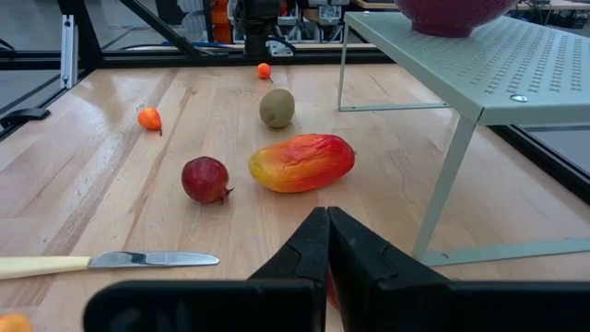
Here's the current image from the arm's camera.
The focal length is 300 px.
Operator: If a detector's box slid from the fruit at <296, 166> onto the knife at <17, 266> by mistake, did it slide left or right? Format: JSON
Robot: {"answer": "left"}
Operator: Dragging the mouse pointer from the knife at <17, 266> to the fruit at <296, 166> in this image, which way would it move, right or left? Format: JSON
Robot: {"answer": "right"}
